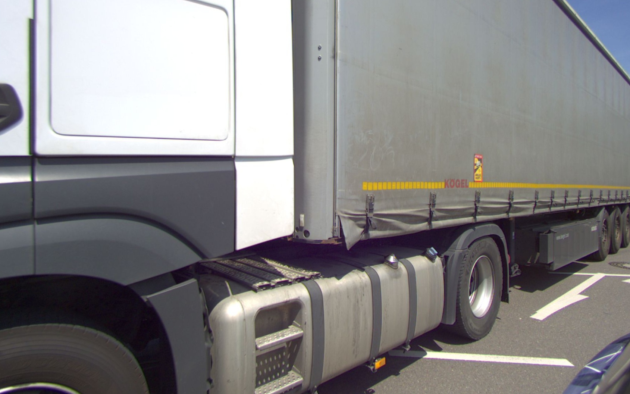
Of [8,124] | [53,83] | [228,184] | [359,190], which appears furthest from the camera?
[359,190]

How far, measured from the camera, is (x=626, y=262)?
7440 mm

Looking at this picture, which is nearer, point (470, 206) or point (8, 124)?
point (8, 124)

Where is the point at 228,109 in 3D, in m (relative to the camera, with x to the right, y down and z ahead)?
(-0.39, -0.38, 1.65)

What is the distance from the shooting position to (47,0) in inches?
48.3

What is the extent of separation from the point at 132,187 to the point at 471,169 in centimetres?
290

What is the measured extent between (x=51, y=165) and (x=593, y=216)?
855 cm

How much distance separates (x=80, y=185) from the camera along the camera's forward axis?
133 centimetres

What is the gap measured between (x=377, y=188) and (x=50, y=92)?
1854 mm

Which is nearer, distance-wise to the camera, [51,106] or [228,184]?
[51,106]

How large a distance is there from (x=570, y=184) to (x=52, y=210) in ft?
21.6

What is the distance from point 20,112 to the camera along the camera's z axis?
3.90 feet

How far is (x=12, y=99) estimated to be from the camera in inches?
46.5

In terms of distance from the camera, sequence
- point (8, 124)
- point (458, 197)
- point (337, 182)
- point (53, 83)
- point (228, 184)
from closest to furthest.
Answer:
point (8, 124) < point (53, 83) < point (228, 184) < point (337, 182) < point (458, 197)

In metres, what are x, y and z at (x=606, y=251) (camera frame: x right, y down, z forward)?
(5.85, 1.04, 7.74)

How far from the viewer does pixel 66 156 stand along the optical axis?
1.32 m

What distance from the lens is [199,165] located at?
1600 millimetres

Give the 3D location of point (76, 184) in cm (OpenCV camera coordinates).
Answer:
(-88, -4, 132)

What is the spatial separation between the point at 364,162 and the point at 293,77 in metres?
0.70

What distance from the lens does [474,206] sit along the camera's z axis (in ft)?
11.5

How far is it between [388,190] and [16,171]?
2.18 m

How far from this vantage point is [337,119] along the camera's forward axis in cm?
200

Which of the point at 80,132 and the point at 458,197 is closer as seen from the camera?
the point at 80,132
